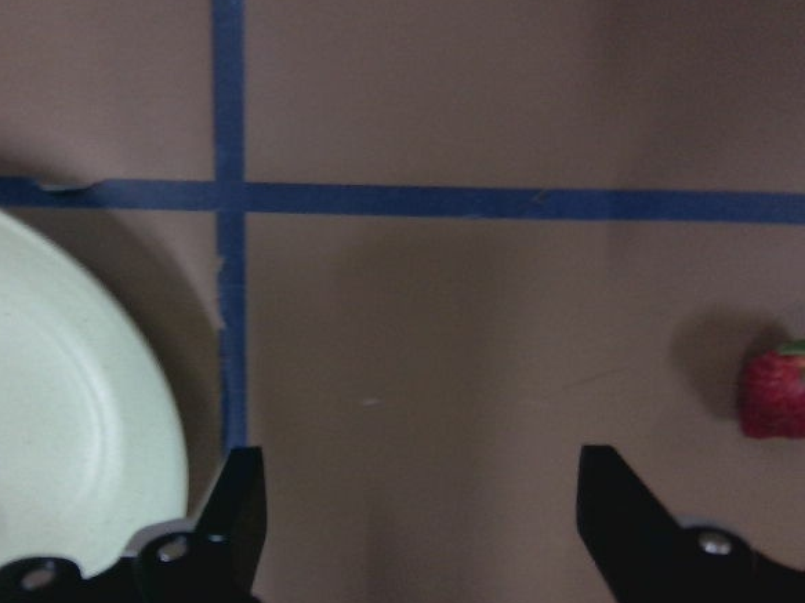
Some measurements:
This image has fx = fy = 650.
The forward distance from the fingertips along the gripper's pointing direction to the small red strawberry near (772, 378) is 5.5 cm.
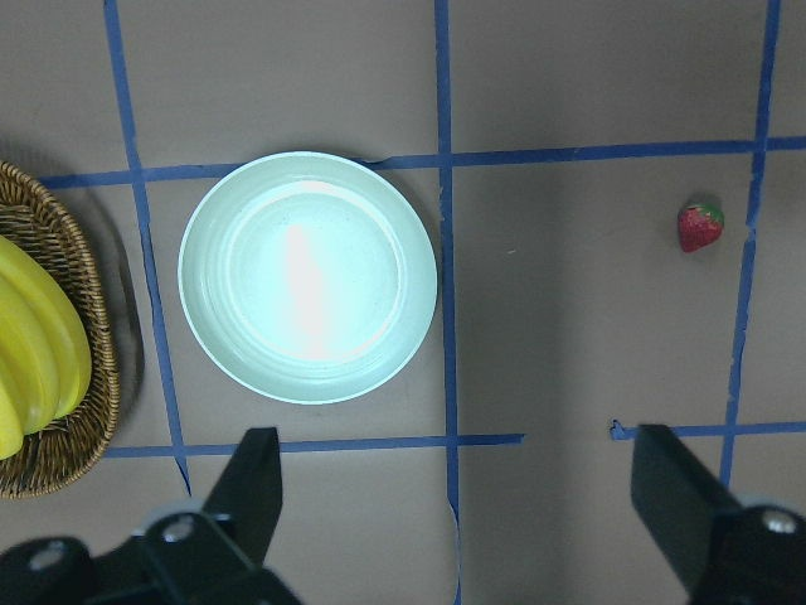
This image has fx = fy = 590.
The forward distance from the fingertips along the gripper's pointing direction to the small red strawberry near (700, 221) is 29.4 cm.
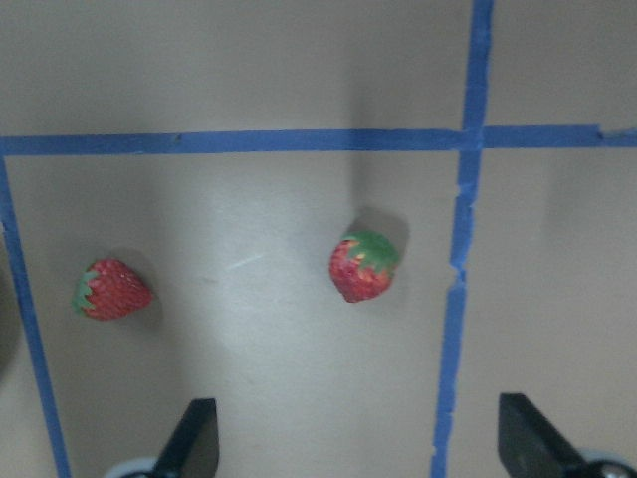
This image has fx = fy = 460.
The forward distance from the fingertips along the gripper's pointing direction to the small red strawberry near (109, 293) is 6.4 cm.
